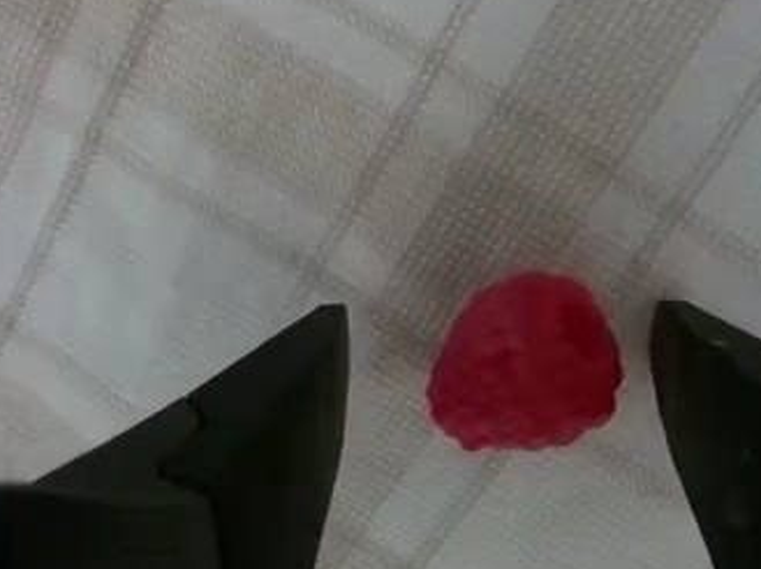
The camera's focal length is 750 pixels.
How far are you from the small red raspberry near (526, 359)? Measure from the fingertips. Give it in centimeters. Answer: about 1.5 centimeters
